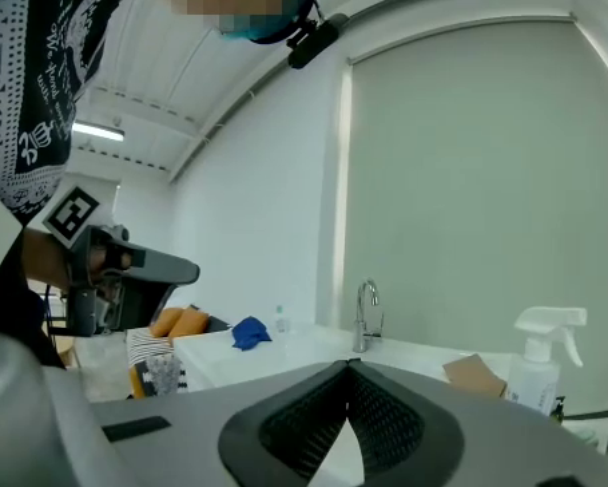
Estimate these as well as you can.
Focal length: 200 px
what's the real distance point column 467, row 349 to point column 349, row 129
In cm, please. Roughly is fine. 130
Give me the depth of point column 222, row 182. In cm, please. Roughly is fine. 189
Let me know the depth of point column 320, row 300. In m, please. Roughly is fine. 0.89
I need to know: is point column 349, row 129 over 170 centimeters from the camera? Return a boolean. false
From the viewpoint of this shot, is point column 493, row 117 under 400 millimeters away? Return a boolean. false
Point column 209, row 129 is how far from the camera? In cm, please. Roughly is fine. 242
